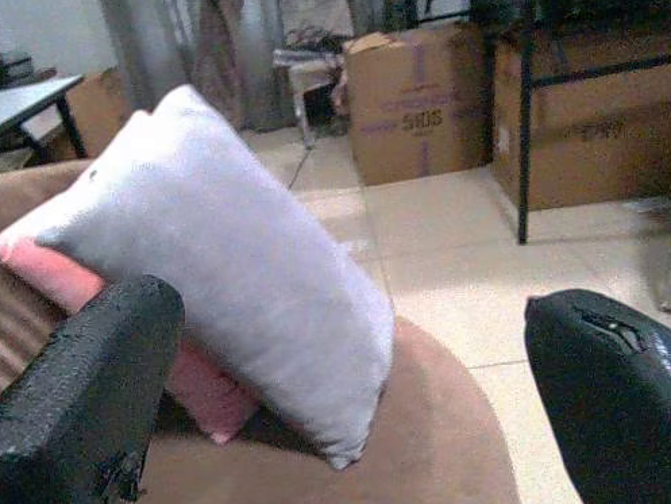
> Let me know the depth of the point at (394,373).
0.702 meters, roughly.
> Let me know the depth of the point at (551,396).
0.095 meters, roughly.
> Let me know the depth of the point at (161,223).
0.484 meters, roughly.
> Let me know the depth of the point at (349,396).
0.564 meters, roughly.
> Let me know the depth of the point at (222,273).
0.508 meters, roughly.
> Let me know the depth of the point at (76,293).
0.588 meters, roughly.
